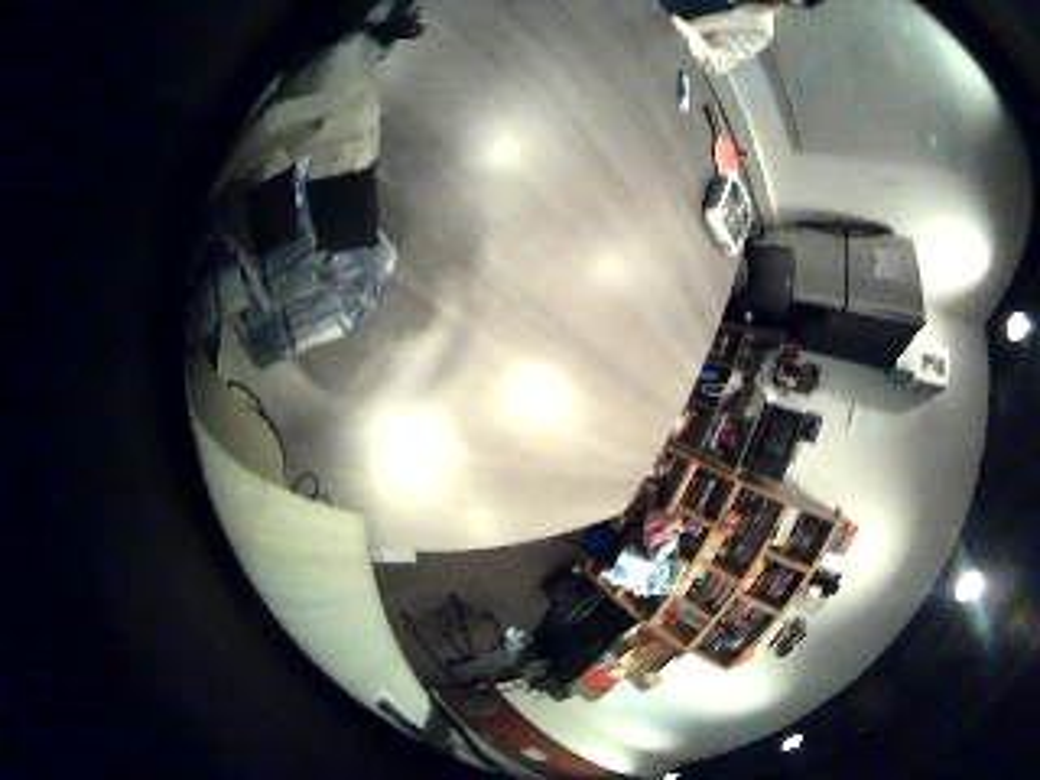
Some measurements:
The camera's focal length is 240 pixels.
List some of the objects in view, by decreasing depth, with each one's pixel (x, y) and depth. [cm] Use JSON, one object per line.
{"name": "red object", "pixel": [661, 528], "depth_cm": 115.8}
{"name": "red object", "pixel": [729, 154], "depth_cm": 52.5}

